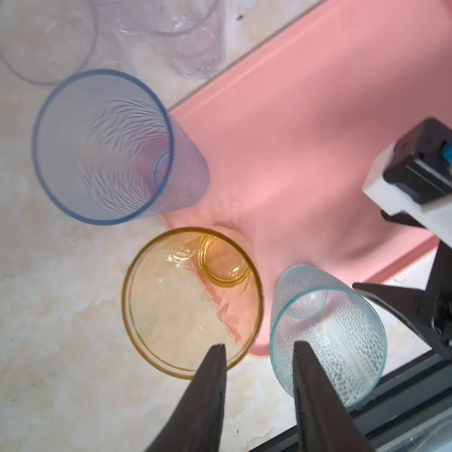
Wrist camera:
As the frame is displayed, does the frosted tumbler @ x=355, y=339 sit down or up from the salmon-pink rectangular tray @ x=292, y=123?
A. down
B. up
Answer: A
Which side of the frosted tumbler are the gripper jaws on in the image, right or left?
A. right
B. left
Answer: B
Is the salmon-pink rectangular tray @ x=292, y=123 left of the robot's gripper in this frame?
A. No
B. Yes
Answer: A
